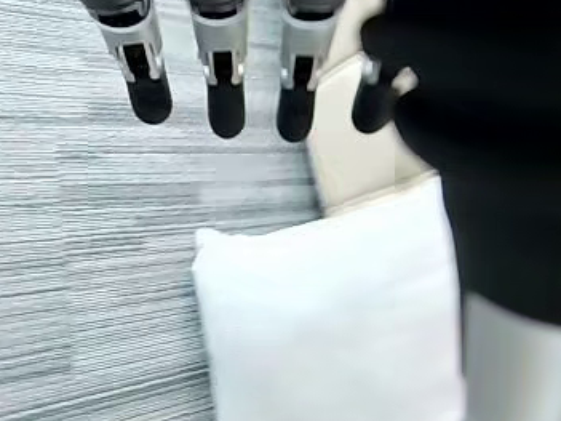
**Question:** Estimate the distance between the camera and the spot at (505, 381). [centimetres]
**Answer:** 7.1

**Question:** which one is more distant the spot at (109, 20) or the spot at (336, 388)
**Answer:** spot at (336, 388)

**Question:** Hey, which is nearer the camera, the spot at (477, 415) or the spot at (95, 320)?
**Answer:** spot at (477, 415)

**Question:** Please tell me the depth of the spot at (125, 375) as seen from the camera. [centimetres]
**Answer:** 64.0

